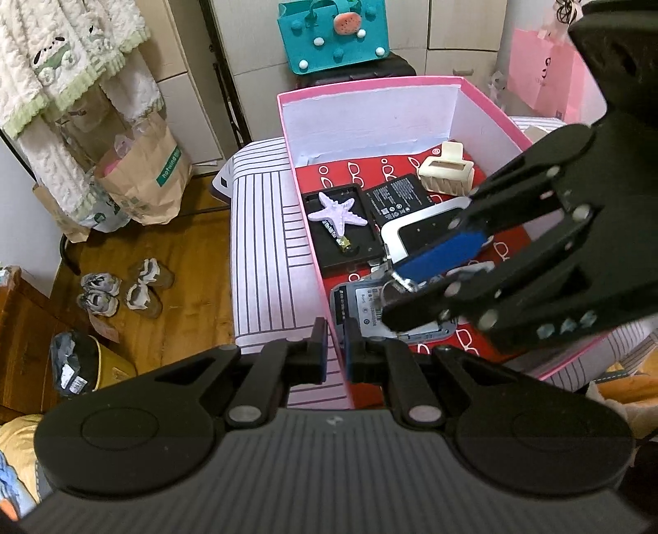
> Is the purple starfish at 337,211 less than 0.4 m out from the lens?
yes
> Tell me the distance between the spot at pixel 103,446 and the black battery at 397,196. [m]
0.309 m
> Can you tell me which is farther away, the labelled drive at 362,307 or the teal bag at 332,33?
the teal bag
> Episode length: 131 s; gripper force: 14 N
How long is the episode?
The episode is 131 s long.
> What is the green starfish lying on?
The starfish is light purple, not green, and it's lying on a black object in the box.
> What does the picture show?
Black gripper jaws are over a pink-edged box holding a purple starfish, a hair claw clip and some electronic parts, in a room with a wooden floor, shoes and bags.
